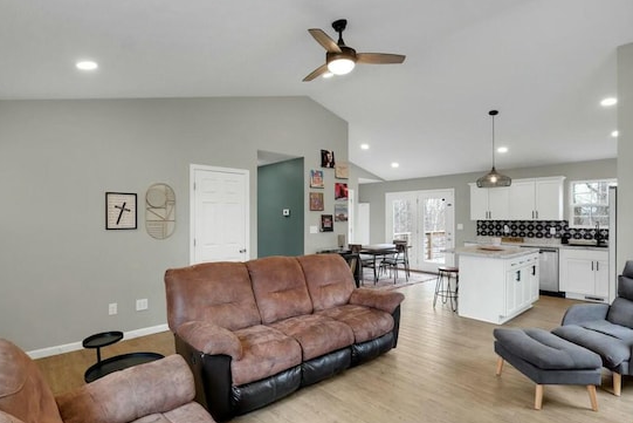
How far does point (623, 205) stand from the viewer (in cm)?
378

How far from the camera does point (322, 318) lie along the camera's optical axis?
3162 millimetres

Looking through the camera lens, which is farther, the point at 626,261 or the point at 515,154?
the point at 515,154

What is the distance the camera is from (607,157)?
6509 millimetres

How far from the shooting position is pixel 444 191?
28.4 feet

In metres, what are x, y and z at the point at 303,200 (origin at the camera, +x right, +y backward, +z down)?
(-0.22, -5.59, -0.16)

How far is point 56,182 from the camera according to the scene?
11.5 feet

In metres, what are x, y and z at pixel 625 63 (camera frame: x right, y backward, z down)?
(3.26, -3.82, -1.55)

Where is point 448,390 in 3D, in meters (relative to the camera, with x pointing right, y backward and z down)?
(1.06, -2.78, 1.44)

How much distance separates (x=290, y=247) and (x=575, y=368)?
4.07 metres

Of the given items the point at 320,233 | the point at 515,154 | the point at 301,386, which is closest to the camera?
the point at 301,386

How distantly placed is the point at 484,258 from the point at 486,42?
2619mm

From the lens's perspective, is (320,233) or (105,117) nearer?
(105,117)

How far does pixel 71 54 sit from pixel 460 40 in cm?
366

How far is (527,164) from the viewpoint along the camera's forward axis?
727cm

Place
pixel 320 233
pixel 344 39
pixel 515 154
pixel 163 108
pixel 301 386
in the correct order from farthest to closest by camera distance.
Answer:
pixel 515 154 → pixel 320 233 → pixel 163 108 → pixel 344 39 → pixel 301 386

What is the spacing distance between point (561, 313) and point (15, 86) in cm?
702

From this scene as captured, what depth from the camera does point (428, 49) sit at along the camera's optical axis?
3.99 metres

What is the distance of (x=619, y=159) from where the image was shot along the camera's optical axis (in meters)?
3.83

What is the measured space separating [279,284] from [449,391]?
1.69 metres

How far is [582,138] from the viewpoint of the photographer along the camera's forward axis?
590cm

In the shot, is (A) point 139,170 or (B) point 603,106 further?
(B) point 603,106

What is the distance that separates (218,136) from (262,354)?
10.5 ft
